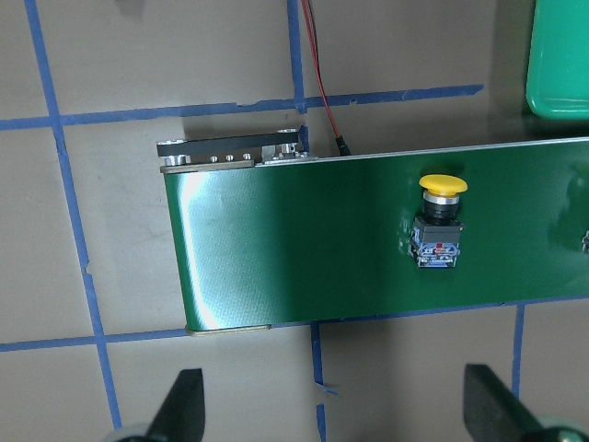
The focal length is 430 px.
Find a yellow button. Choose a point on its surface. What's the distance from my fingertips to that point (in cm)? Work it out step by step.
Where the fingertips would meet: at (330, 375), depth ≈ 16.0 cm
Yellow button: at (438, 184), depth ≈ 36.2 cm
Forward = object depth - fingertip depth = 36.2 - 16.0 = 20.2 cm
Right of the fingertips ≈ 10.7 cm
Down from the fingertips ≈ -9.0 cm
Distance = √(forward² + right² + down²) = √(20.2² + 10.7² + (-9.0)²) = 24.6 cm
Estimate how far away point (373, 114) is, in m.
0.428
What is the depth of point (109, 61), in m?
0.402
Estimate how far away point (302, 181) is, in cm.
36.9
